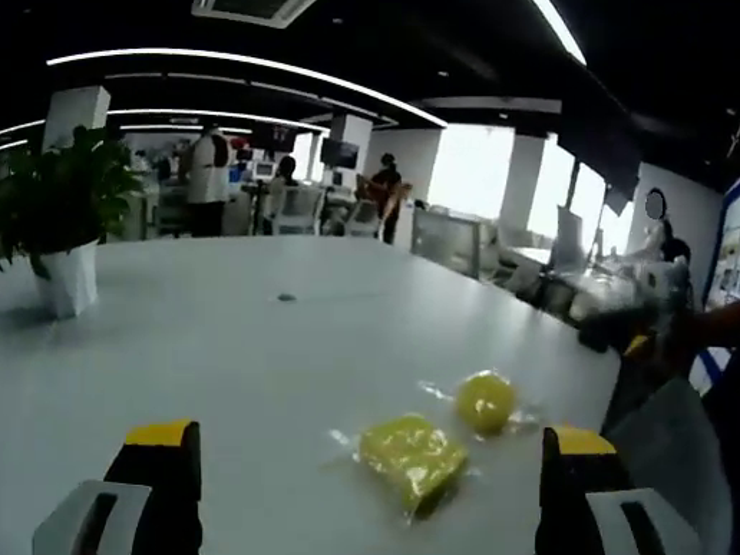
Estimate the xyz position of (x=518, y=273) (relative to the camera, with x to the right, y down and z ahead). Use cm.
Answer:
(119.1, -4.0, 223.8)

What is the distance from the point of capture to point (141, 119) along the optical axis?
467.5 cm

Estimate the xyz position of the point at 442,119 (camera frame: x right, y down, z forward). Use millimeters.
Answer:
(1449, -3188, 5418)

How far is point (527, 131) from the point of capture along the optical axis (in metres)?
4.391

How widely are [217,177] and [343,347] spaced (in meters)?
2.437

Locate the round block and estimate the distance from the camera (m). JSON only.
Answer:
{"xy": [486, 402], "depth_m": 0.329}

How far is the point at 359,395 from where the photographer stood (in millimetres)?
368

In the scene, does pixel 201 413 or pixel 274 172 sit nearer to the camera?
pixel 201 413

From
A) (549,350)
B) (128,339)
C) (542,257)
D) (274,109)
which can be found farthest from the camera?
(274,109)

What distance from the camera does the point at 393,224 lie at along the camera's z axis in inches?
153.62

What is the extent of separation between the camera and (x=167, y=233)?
267.1 centimetres

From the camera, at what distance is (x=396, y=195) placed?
128.45 inches

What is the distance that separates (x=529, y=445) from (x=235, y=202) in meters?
3.141

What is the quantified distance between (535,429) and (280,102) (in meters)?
7.673

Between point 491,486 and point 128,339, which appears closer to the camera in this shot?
point 491,486

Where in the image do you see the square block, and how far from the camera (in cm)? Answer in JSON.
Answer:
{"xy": [409, 458], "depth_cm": 23.3}

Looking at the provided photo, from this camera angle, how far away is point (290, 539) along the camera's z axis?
0.166 meters

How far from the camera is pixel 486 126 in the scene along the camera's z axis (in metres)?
4.957

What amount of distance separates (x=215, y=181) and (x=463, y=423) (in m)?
2.643

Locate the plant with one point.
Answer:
(49, 205)
